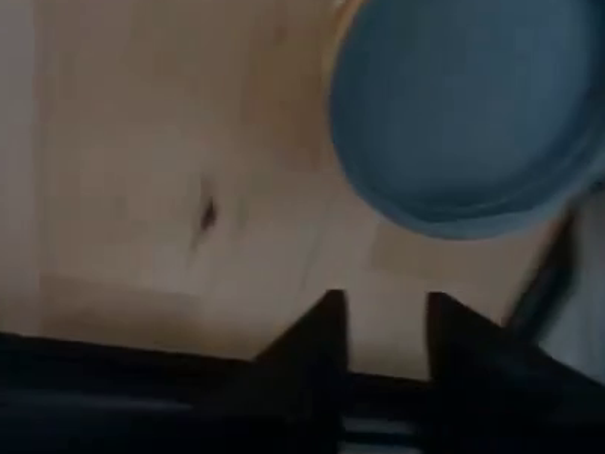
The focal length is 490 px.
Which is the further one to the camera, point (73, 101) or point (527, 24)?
point (73, 101)

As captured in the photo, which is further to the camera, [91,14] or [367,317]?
[367,317]

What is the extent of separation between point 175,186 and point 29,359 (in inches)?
3.10

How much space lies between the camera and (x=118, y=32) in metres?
0.123

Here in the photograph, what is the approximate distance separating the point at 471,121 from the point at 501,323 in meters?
0.107

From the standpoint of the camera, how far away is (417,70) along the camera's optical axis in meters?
0.100

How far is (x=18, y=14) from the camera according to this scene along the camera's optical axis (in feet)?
0.391

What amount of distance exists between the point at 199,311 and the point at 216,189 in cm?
4.8

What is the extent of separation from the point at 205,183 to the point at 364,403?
0.350 feet

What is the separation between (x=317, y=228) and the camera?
0.514ft

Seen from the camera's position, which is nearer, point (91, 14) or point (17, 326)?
point (91, 14)

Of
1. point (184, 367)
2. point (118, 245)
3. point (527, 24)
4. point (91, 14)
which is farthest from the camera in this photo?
point (184, 367)

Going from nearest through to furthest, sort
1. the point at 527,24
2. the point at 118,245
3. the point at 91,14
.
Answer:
the point at 527,24, the point at 91,14, the point at 118,245

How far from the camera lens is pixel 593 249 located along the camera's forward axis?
0.140 meters

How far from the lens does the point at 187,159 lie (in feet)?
0.463

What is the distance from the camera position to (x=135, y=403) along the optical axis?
176 millimetres

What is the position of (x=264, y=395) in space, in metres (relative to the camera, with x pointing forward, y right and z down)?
(0.061, -0.005, 0.021)

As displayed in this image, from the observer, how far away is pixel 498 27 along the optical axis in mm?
96

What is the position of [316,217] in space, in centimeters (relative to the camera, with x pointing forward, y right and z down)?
(15.5, 0.5, -0.3)

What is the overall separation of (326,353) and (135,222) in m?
0.096

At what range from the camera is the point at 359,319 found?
178mm

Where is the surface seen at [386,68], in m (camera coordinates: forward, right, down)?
(0.098, 0.017, -0.032)

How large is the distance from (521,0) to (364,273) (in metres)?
0.099
